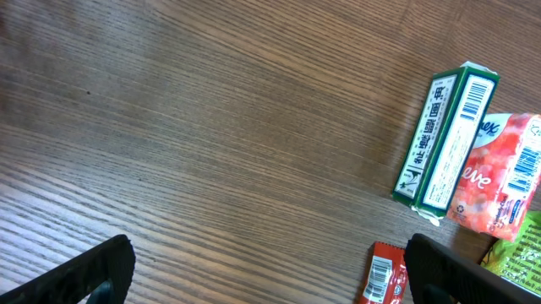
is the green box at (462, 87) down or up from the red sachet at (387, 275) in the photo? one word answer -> up
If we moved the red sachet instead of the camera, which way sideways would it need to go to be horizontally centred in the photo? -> left
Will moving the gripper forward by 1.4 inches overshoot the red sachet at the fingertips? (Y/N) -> N
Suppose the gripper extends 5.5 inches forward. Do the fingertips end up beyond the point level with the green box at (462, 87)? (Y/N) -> Y
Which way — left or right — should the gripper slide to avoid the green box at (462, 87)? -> left
